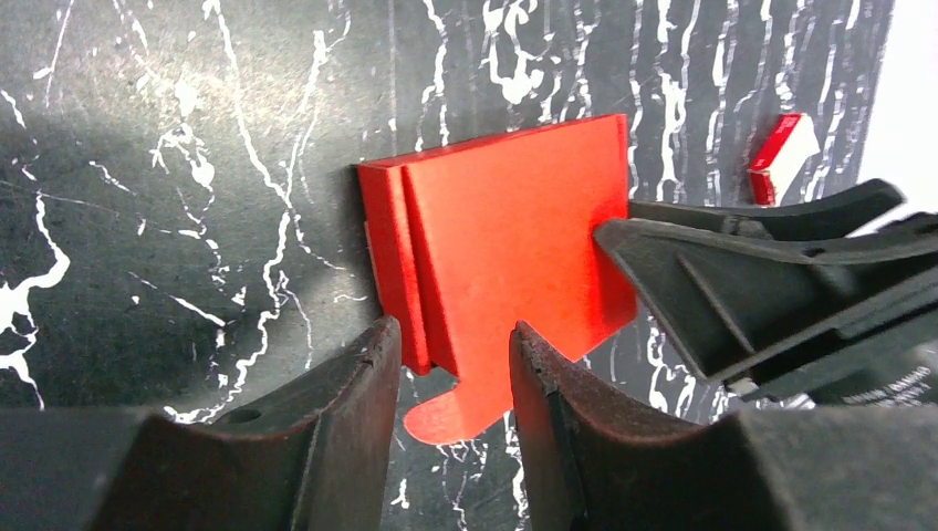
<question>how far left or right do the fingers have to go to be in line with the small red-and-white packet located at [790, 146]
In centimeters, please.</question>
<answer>25.9cm right.</answer>
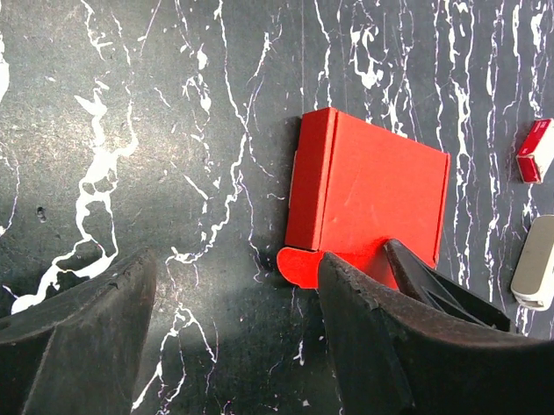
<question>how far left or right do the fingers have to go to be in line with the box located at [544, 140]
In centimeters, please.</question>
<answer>33.2cm right.</answer>
